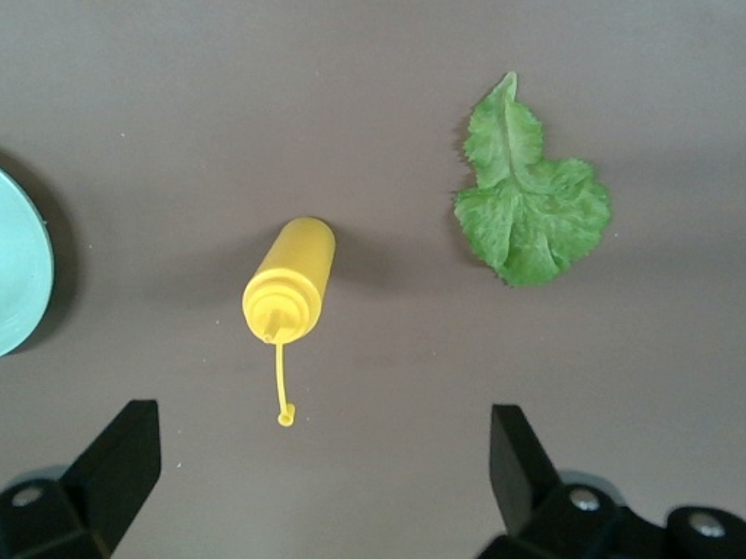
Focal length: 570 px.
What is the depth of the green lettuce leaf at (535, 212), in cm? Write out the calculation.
True size ≈ 14.1 cm
Edge pixels: (469, 132), (575, 260)
Size in pixels = sqrt((575 - 469)^2 + (260 - 132)^2) = 166 px
Distance = focal length * true size / size in pixels = 570 * 14.1 / 166 = 48.4 cm
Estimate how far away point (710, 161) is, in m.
0.454
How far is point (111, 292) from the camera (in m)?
0.493
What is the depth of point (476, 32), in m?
0.433
